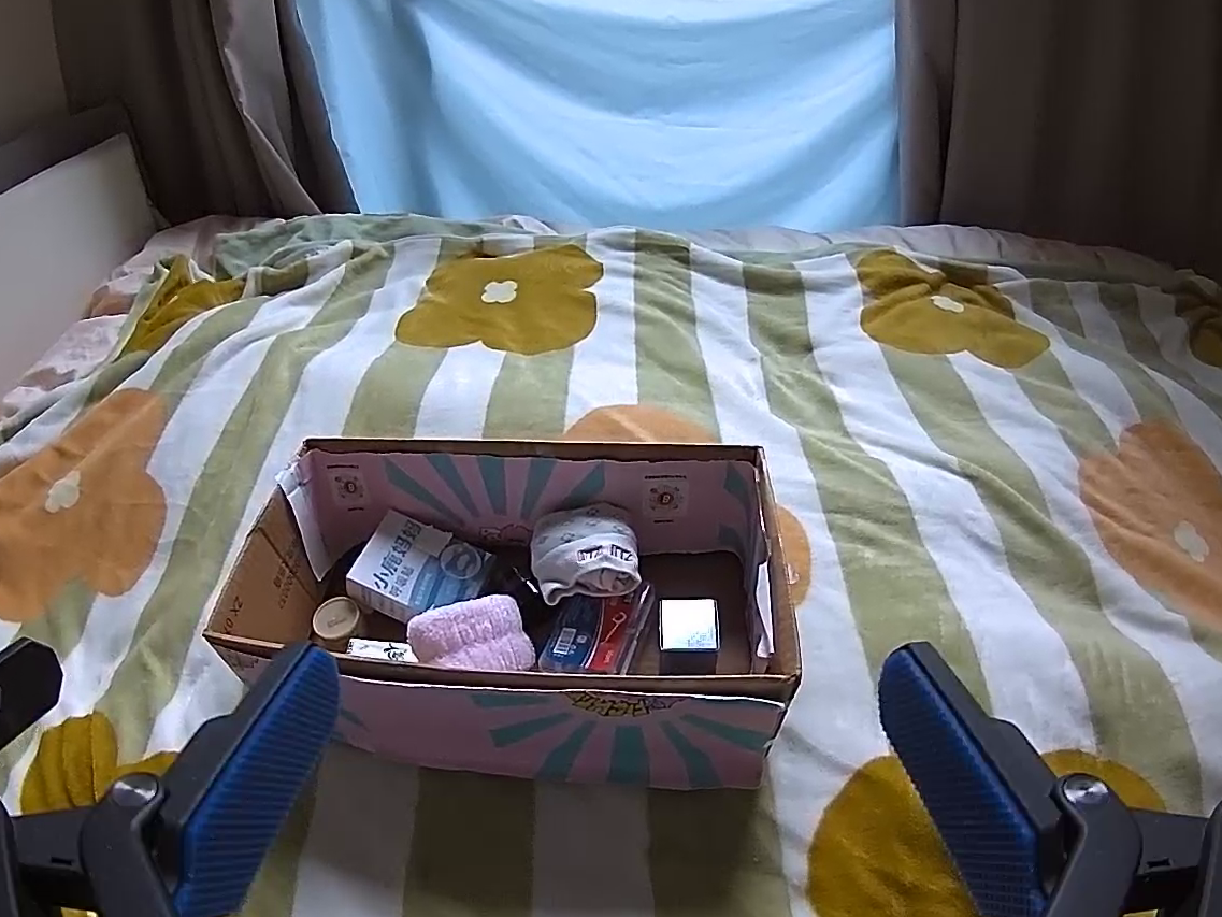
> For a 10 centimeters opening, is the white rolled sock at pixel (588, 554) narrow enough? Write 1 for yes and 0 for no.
1
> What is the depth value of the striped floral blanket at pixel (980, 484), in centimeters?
I'd say 48.2 centimeters.
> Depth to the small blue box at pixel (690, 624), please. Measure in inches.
It's about 14.9 inches away.
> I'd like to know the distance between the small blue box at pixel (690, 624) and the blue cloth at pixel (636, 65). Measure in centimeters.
Roughly 101.3 centimeters.
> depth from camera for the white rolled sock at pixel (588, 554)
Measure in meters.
I'd say 0.392 meters.
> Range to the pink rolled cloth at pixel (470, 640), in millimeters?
Estimated at 355 millimeters.
